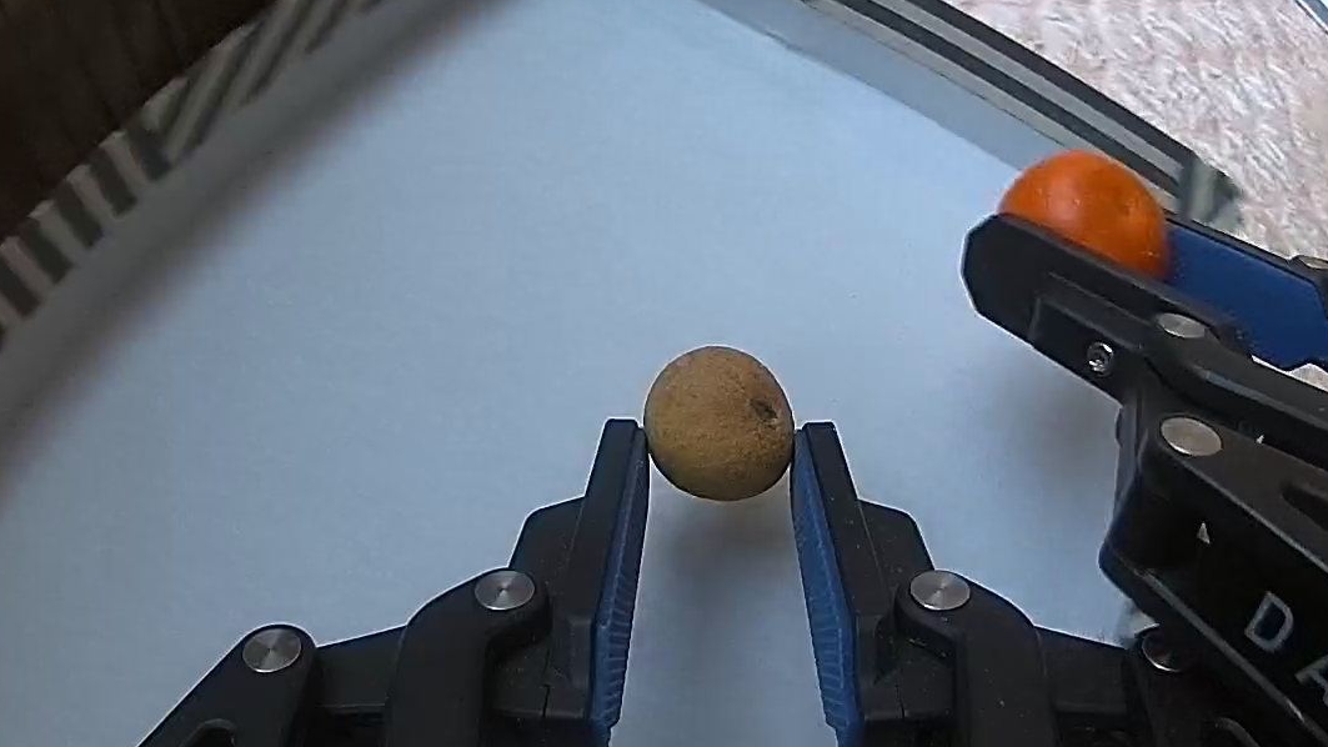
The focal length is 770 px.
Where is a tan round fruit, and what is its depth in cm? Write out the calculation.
Location: (721, 427)
Edge pixels: (698, 348), (737, 498)
Apparent size = √((737 - 698)² + (498 - 348)²) = 155 px
Physical size ≈ 2.4 cm
Distance from the camera = focal length × physical size / apparent size = 770 × 2.4 / 155 = 11.9 cm
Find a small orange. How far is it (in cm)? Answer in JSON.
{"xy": [1082, 196], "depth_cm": 12.3}
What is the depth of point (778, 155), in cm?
19.6
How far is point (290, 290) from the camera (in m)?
0.153
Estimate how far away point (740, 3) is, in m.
0.216
